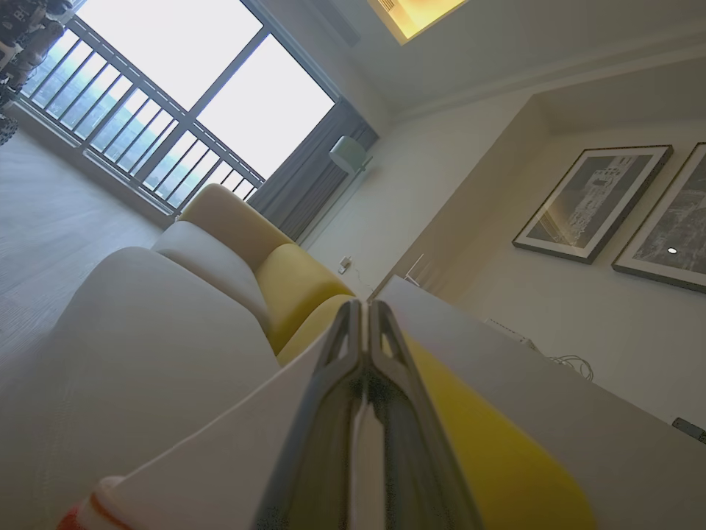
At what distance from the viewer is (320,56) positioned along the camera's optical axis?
3312mm

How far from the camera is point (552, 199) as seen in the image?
5.761ft

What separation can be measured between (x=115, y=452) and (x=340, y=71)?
141.73 inches

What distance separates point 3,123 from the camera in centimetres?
198.4

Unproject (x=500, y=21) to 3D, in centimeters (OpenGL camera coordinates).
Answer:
(79.3, 131.0, -193.1)

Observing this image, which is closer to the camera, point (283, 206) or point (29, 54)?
point (29, 54)

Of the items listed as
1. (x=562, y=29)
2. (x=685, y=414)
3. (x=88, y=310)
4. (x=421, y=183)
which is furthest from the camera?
(x=421, y=183)

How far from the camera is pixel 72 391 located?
0.48 metres

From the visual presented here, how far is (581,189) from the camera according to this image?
1.65 metres

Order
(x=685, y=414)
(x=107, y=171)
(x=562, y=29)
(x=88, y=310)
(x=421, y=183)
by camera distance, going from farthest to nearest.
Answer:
1. (x=107, y=171)
2. (x=421, y=183)
3. (x=562, y=29)
4. (x=685, y=414)
5. (x=88, y=310)

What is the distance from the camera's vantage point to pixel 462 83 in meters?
2.55

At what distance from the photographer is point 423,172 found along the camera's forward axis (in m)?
2.43

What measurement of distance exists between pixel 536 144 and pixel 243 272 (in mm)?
1847

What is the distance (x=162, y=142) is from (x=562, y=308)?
3.42m

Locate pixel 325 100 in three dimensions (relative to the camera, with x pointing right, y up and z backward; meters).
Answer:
(-0.274, 1.646, -3.665)

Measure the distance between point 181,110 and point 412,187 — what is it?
90.41 inches

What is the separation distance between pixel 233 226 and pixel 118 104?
1.65m

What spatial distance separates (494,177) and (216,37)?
9.211 ft

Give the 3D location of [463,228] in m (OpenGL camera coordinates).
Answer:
(0.629, 0.207, -2.041)

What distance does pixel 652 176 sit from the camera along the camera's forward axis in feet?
4.61

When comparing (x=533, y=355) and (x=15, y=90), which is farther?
(x=15, y=90)

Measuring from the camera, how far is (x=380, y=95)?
3.55m

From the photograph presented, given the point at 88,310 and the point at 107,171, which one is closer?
the point at 88,310
